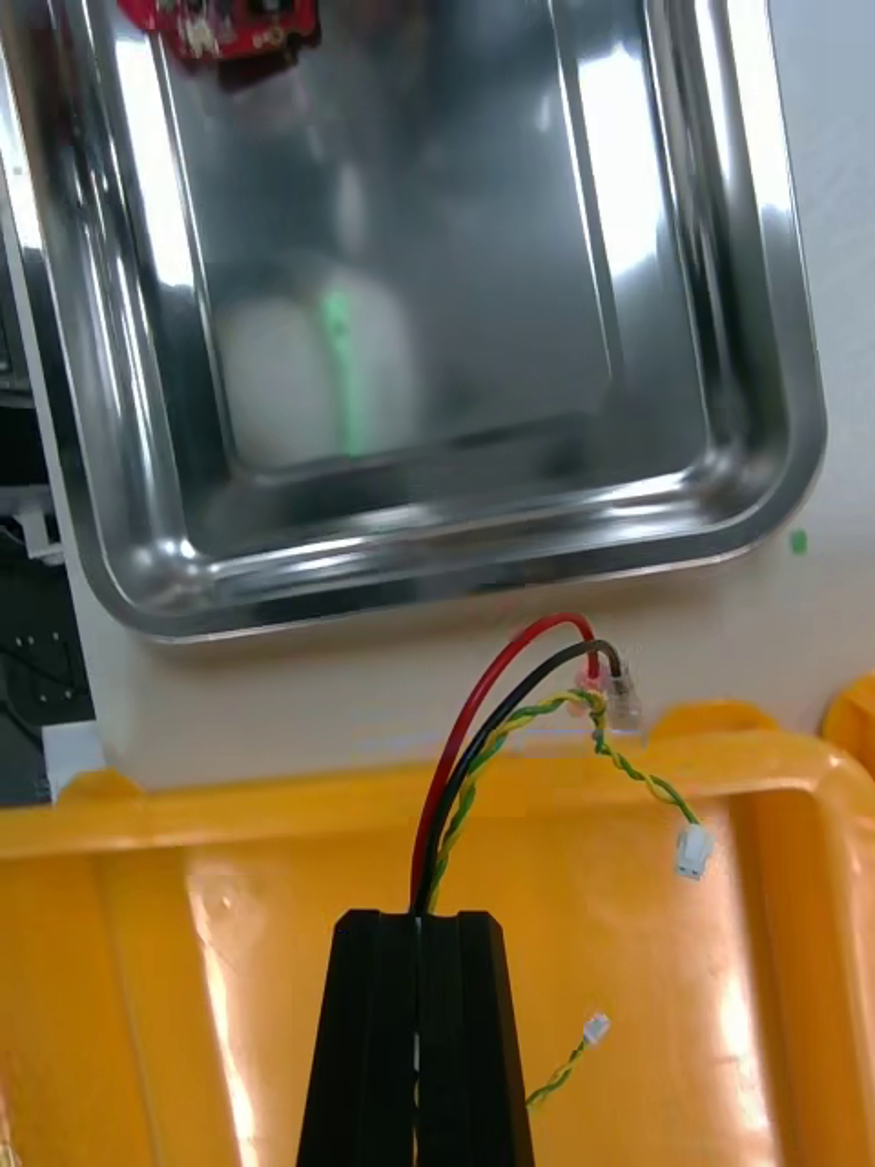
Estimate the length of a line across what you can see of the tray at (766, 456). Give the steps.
True size ≈ 25.2 cm
Edge pixels: (56, 328), (798, 220)
Size in pixels = √((798 − 56)² + (328 − 220)²) = 750 px
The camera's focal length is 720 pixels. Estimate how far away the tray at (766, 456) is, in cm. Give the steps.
Depth = focal length × true size / size in pixels = 720 × 25.2 / 750 = 24.2 cm
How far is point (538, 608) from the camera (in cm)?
26.6
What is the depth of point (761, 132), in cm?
21.0
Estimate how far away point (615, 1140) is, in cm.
27.5
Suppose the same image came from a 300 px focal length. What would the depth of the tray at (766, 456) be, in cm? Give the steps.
Depth = focal length × true size / size in pixels = 300 × 25.2 / 750 = 10.1 cm
